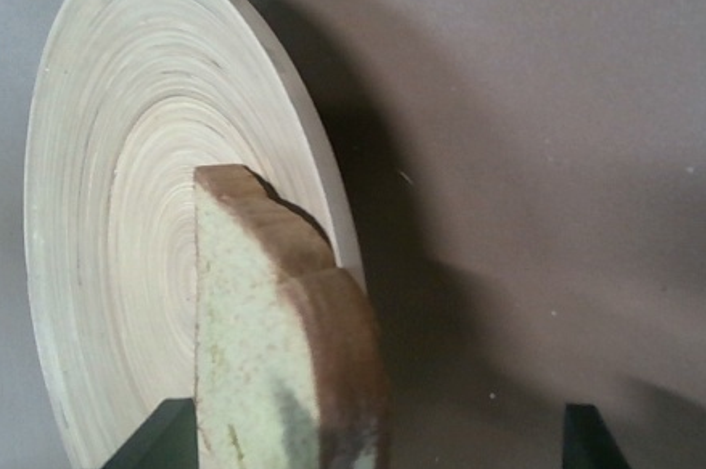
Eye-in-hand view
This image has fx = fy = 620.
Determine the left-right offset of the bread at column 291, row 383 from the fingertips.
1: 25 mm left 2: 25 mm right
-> 1
